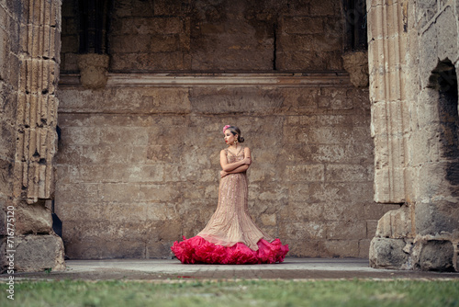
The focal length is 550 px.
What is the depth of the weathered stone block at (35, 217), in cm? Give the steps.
Edges: (14, 217), (51, 217)
True span ~ 33.1 cm
Span in the image = 51 - 14 = 37 px
Distance from the camera = focal length * true span / span in the image = 550 * 33.1 / 37 = 492.0 cm
